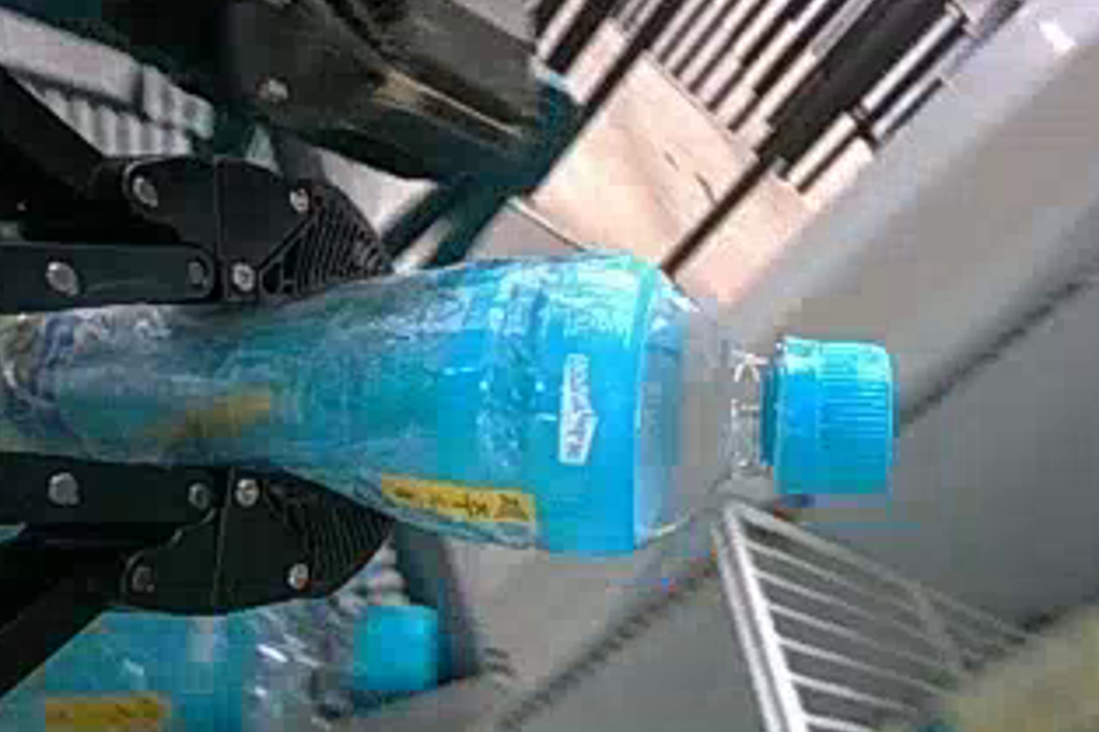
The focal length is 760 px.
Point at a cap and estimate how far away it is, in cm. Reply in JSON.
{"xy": [827, 397], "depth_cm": 14.0}
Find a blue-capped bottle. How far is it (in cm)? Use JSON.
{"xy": [523, 401], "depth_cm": 12.8}
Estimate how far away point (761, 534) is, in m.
0.38
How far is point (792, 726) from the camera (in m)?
0.28
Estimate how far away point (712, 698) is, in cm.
53.2
